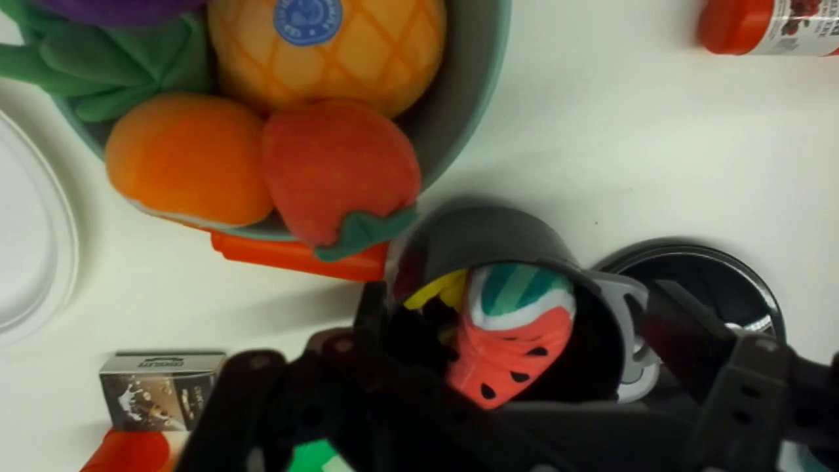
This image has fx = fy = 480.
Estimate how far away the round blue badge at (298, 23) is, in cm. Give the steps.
Physical size ≈ 2.3 cm
Opposite edges: (273, 23), (341, 23)
Size in the image = 341 − 273 = 68 px
Depth = focal length × physical size ÷ size in the image = 480 × 2.3 ÷ 68 = 16.2 cm
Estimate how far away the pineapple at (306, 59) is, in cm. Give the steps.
Physical size ≈ 8.5 cm
Opposite edges: (217, 59), (442, 59)
Size in the image = 442 − 217 = 225 px
Depth = focal length × physical size ÷ size in the image = 480 × 8.5 ÷ 225 = 18.1 cm
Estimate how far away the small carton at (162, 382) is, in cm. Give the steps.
Physical size ≈ 5.3 cm
Opposite edges: (162, 351), (162, 431)
Size in the image = 431 − 351 = 80 px
Depth = focal length × physical size ÷ size in the image = 480 × 5.3 ÷ 80 = 31.8 cm
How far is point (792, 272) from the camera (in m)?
0.293
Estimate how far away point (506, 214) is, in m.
0.260
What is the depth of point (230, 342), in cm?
31.5
